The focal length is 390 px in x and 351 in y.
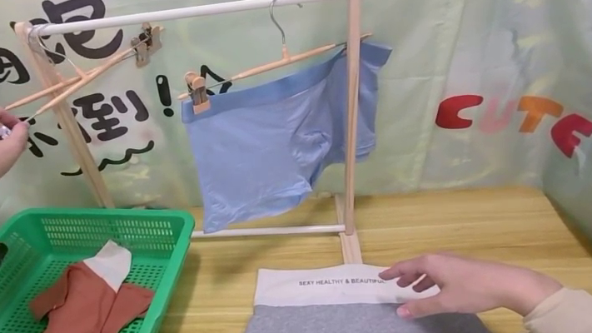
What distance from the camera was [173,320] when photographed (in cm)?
59.8

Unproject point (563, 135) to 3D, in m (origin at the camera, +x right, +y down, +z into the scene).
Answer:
(0.428, -0.056, 0.686)

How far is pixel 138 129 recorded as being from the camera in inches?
27.06

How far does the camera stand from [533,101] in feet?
2.223

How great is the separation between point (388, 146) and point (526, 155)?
9.91 inches

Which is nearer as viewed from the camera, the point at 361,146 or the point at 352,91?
the point at 352,91

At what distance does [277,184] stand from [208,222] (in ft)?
0.432

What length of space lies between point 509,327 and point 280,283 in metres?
0.312

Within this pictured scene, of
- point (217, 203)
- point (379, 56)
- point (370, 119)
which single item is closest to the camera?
point (217, 203)

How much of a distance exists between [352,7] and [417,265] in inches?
13.89

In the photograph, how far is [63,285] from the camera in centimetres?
62.0

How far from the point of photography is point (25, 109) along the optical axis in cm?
52.9

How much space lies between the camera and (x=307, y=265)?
67.0cm

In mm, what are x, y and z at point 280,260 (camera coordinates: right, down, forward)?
(-27, 179, 684)

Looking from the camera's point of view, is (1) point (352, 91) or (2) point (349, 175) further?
(2) point (349, 175)

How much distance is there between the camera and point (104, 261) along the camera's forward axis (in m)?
0.658

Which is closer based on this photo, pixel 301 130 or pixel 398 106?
pixel 301 130

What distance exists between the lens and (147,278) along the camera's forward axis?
0.656m

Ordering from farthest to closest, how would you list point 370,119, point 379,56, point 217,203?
point 370,119
point 379,56
point 217,203

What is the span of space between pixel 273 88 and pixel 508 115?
430 millimetres

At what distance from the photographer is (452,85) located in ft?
2.129

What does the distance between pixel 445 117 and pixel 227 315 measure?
504mm

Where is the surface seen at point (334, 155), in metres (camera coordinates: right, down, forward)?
(0.070, -0.023, 0.725)
